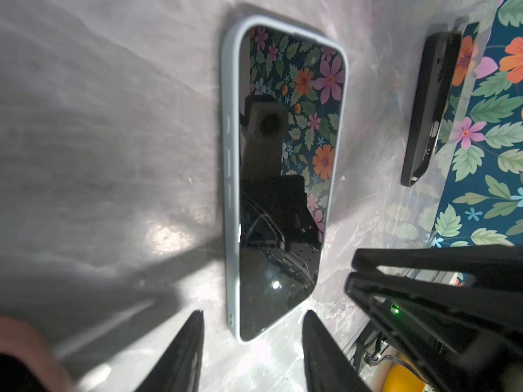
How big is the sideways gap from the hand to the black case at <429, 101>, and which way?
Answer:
7.9 inches to the right.
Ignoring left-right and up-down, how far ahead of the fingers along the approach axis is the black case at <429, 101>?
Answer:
Around 7.9 inches.
